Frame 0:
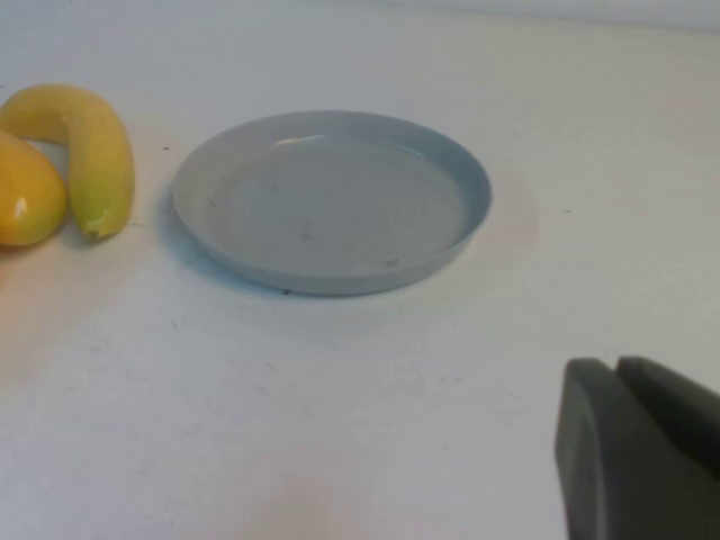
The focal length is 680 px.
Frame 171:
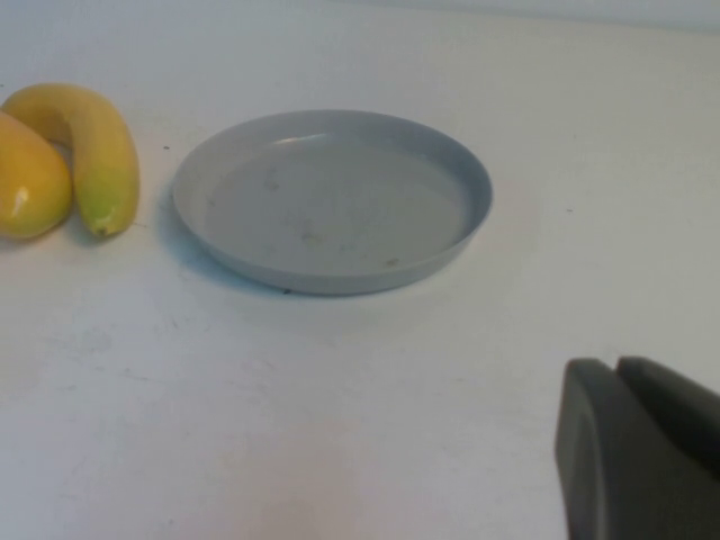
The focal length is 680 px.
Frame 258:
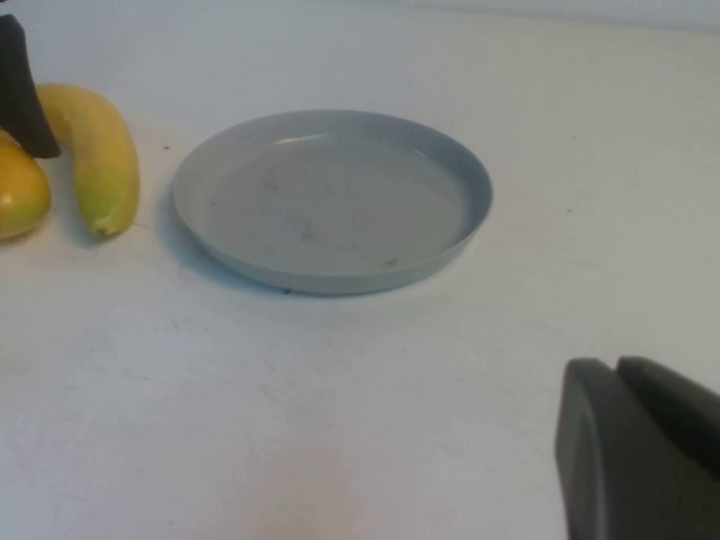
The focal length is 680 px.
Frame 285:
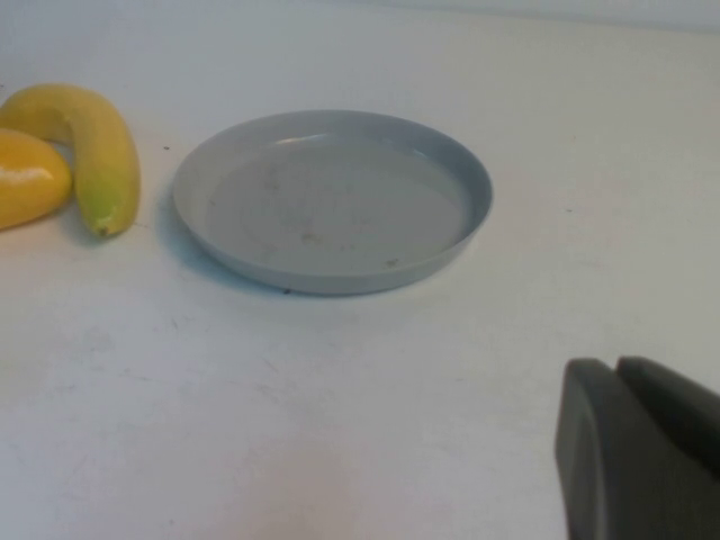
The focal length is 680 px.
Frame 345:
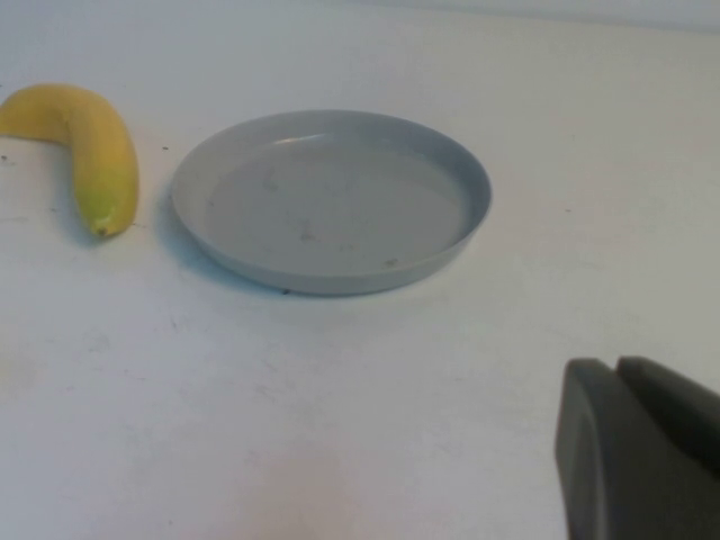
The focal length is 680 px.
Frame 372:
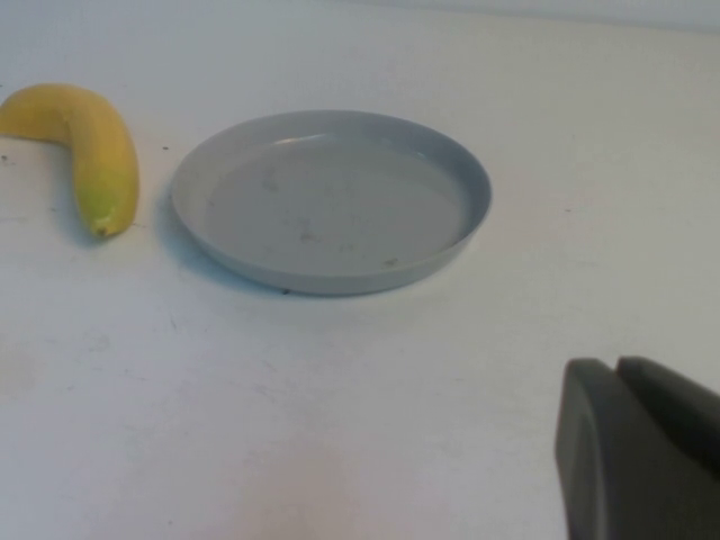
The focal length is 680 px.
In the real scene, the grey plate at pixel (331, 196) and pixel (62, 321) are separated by 17.6 cm, point to point.
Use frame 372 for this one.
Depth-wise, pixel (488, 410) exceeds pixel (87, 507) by 4.5 cm.
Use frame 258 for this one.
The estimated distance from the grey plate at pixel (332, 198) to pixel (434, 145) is 8.6 cm.
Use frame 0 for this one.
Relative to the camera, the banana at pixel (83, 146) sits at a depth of 40.5 cm.
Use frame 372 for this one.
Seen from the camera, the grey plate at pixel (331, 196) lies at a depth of 43.4 cm.
